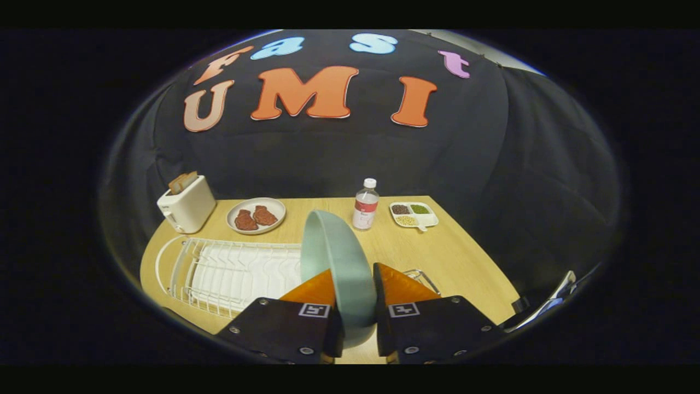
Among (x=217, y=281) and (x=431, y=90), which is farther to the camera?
(x=431, y=90)

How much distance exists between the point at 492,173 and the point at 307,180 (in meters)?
0.892

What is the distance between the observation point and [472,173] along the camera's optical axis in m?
0.711

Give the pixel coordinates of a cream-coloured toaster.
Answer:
[187, 206]

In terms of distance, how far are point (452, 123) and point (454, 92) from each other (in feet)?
0.505

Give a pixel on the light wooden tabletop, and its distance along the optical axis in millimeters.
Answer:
(459,258), 439 millimeters

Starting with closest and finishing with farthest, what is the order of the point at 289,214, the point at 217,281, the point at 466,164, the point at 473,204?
1. the point at 217,281
2. the point at 289,214
3. the point at 466,164
4. the point at 473,204

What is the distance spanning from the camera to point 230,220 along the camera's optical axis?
0.437 meters

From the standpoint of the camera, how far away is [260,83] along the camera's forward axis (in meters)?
0.376

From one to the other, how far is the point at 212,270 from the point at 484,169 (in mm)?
1121

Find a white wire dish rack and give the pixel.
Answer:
(235, 270)

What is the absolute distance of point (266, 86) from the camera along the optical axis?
0.387m

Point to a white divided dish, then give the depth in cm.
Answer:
[414, 215], 58.6 cm

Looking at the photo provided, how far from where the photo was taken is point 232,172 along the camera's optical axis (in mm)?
543

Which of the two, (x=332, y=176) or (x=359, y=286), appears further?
(x=332, y=176)

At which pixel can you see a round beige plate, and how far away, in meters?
(256, 216), 0.478 meters

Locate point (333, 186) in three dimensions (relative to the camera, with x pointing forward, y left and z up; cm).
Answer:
(65.2, 8.0, 7.3)

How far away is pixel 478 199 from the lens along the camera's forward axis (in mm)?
810

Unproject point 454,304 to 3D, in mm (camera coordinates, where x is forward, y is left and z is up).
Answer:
(67, -50, -58)

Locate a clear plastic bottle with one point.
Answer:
[365, 204]

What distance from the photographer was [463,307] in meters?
0.062

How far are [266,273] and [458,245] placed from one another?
54.4cm

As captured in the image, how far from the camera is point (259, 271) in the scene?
0.328 meters
